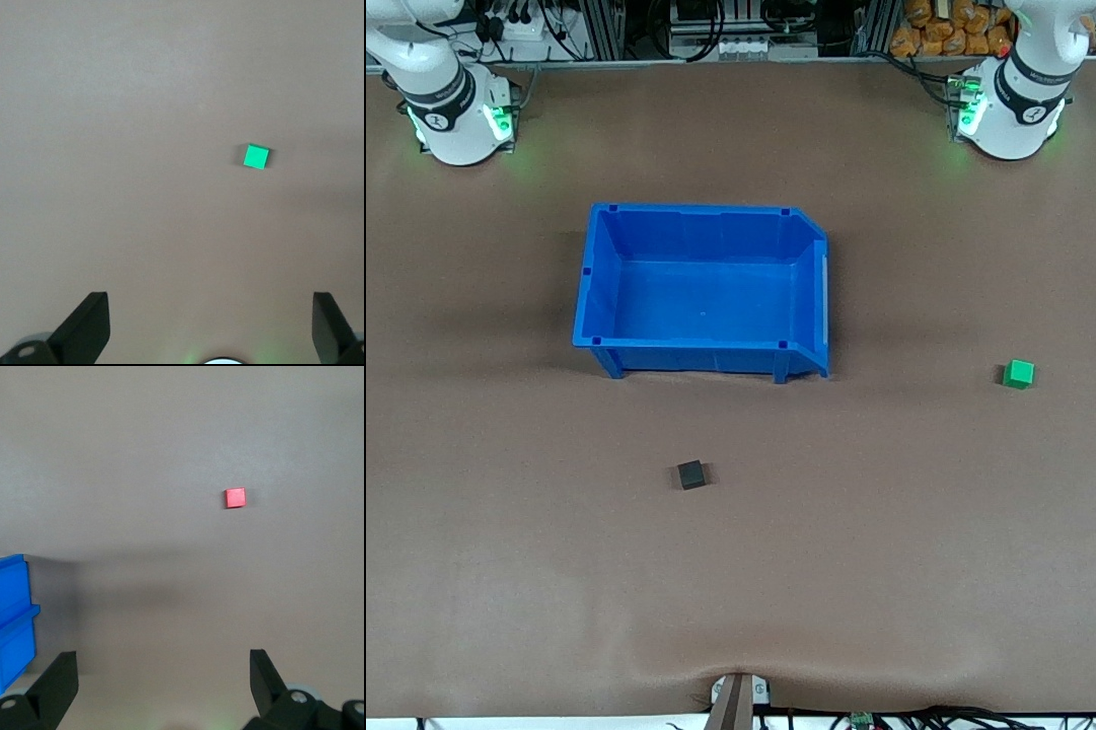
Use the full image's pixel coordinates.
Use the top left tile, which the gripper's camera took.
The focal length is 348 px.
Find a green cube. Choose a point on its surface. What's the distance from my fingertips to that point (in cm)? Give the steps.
Where the fingertips would meet: at (211, 315), depth ≈ 16.4 cm
Green cube: at (257, 155), depth ≈ 57.9 cm
Ahead = object depth - fingertip depth = 57.9 - 16.4 = 41.5 cm
Right of the fingertips ≈ 5.0 cm
Down from the fingertips ≈ -11.0 cm
Distance = √(ahead² + right² + down²) = √(41.5² + 5.0² + (-11.0)²) = 43.2 cm
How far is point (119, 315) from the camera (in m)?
0.684
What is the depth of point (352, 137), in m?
0.573
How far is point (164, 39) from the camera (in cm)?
55.3
